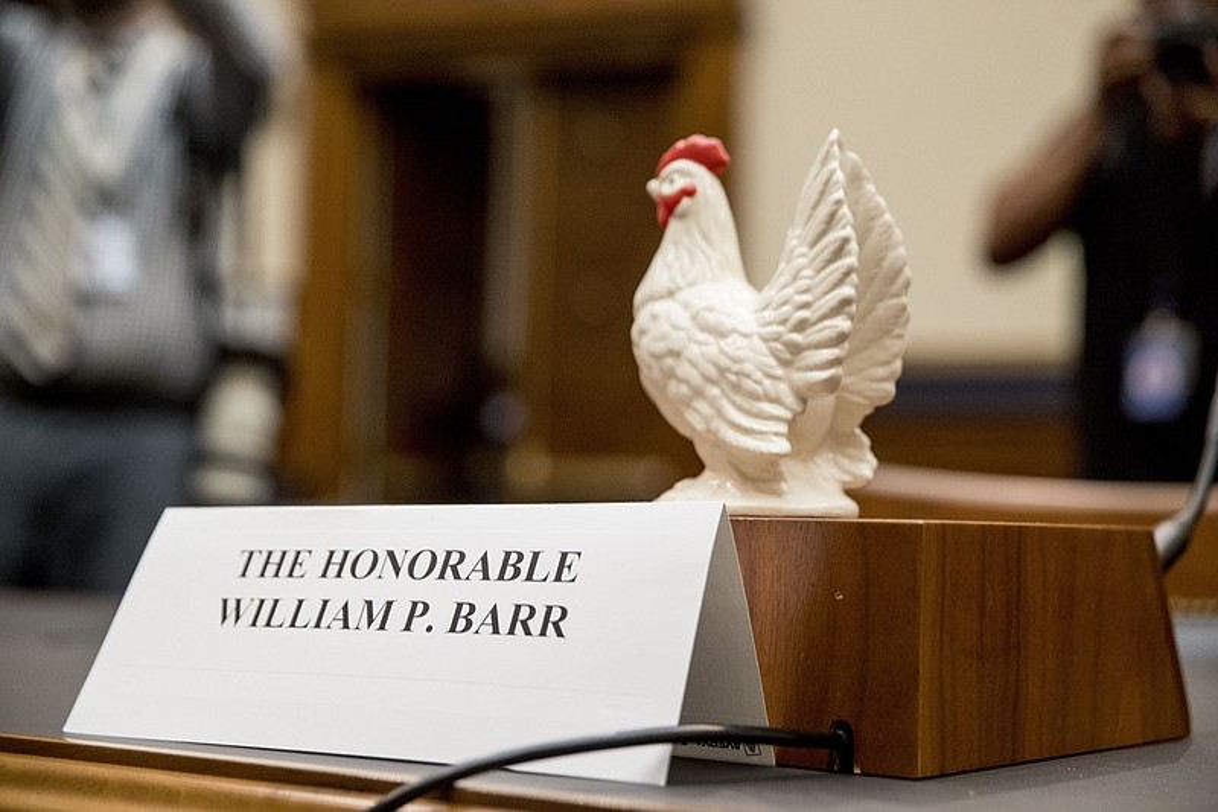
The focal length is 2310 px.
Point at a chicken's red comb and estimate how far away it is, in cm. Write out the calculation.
Position in the image: (698, 153)
Edges: (663, 154), (730, 156)
Apparent span = √((730 - 663)² + (156 - 154)²) = 67 px
Actual span ≈ 3.6 cm
Depth = focal length × actual span / apparent span = 2310 × 3.6 / 67 = 124.1 cm
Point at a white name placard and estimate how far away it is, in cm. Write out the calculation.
Position in the image: (430, 629)
Edges: (107, 636), (746, 629)
Apparent span = √((746 - 107)² + (636 - 629)²) = 639 px
Actual span ≈ 28.1 cm
Depth = focal length × actual span / apparent span = 2310 × 28.1 / 639 = 101.6 cm
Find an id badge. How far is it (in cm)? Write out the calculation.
Position in the image: (1159, 369)
Edges: (1147, 422), (1171, 313)
Apparent span = √((1171 - 1147)² + (422 - 313)²) = 112 px
Actual span ≈ 12.0 cm
Depth = focal length × actual span / apparent span = 2310 × 12.0 / 112 = 247.5 cm
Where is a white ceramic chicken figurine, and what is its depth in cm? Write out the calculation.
Position in the image: (774, 335)
Edges: (716, 140), (783, 512)
Apparent span = √((783 - 716)² + (512 - 140)²) = 378 px
Actual span ≈ 18.9 cm
Depth = focal length × actual span / apparent span = 2310 × 18.9 / 378 = 115.5 cm
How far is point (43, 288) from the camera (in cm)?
258.9
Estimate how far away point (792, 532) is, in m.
1.045
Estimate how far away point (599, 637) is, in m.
0.976
